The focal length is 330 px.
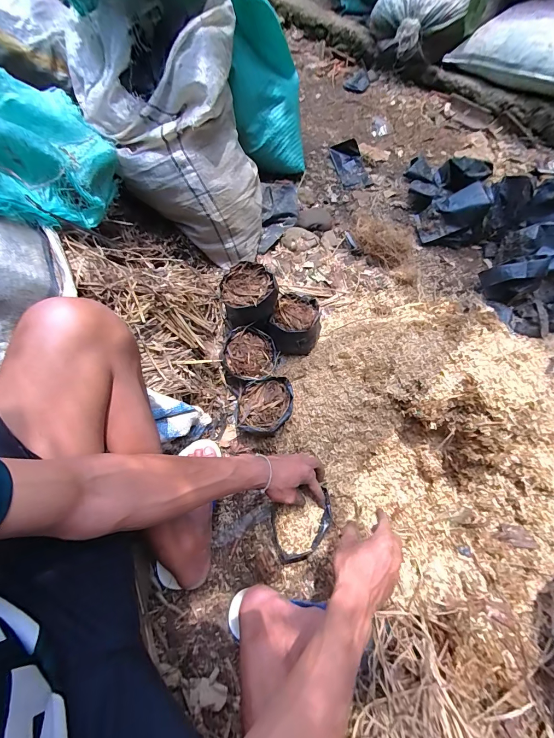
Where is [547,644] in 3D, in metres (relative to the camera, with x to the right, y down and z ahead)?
(0.402, 0.410, 0.503)

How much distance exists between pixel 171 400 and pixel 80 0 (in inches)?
32.81

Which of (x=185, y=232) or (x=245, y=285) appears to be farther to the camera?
(x=185, y=232)

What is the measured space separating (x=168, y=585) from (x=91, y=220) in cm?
70.7

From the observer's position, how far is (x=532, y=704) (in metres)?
0.467

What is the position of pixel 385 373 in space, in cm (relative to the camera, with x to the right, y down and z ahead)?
(20.3, 0.8, 62.2)

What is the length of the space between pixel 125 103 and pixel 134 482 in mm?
734

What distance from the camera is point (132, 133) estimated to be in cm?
66.5

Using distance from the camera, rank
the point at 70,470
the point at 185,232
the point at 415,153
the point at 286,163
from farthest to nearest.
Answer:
the point at 415,153 > the point at 286,163 > the point at 185,232 > the point at 70,470

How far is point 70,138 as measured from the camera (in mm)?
652

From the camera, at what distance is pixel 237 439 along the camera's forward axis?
0.688 meters

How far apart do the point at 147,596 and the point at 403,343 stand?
640 mm

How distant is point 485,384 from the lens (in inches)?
20.30

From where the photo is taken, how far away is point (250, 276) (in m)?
0.673

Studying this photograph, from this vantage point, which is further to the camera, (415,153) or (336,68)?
(336,68)

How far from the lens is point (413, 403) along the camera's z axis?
57.5 centimetres

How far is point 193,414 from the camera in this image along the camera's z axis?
646 millimetres

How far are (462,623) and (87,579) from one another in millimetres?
551

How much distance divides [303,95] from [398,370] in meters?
1.250

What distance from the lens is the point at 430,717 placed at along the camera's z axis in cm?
46.0

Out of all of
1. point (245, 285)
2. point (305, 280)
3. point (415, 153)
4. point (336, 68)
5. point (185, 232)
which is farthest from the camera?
point (336, 68)

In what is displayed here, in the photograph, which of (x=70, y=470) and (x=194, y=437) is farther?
(x=194, y=437)

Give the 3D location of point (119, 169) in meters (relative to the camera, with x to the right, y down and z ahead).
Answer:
(-0.336, -0.426, 0.683)
